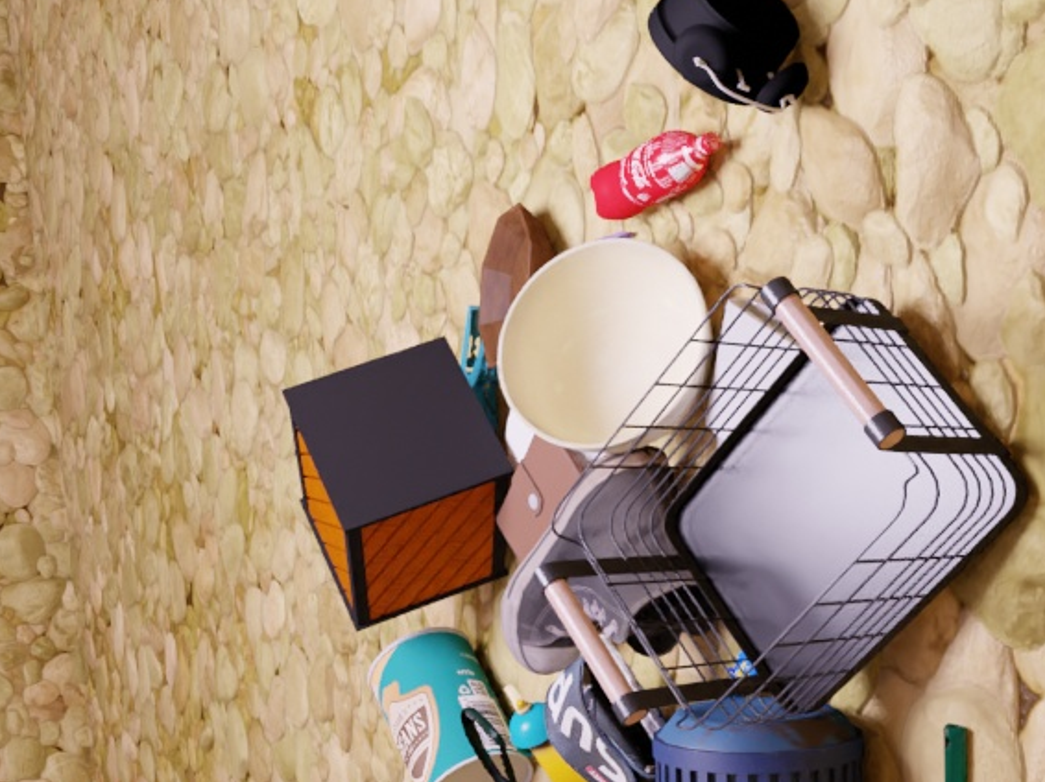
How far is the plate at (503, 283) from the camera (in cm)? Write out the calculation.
Endpoints: (522, 205), (494, 367)
Physical size ≈ 13.1 cm
Apparent size = sqrt((522 - 494)^2 + (367 - 205)^2) = 164 px
Focal length ≈ 1690 px
Distance from the camera = focal length * physical size / apparent size = 1690 * 13.1 / 164 = 135.0 cm
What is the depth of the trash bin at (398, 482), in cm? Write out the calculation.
Endpoints: (362, 363), (450, 597)
Physical size ≈ 20.6 cm
Apparent size = sqrt((450 - 362)^2 + (597 - 363)^2) = 250 px
Distance from the camera = focal length * physical size / apparent size = 1690 * 20.6 / 250 = 139.3 cm
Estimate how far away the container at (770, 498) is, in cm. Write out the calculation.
Endpoints: (596, 681), (923, 355)
Physical size ≈ 25.6 cm
Apparent size = sqrt((923 - 596)^2 + (681 - 355)^2) = 462 px
Distance from the camera = focal length * physical size / apparent size = 1690 * 25.6 / 462 = 93.6 cm
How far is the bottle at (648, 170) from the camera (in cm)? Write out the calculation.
Endpoints: (594, 208), (721, 139)
Physical size ≈ 9.9 cm
Apparent size = sqrt((721 - 594)^2 + (208 - 139)^2) = 145 px
Distance from the camera = focal length * physical size / apparent size = 1690 * 9.9 / 145 = 115.4 cm
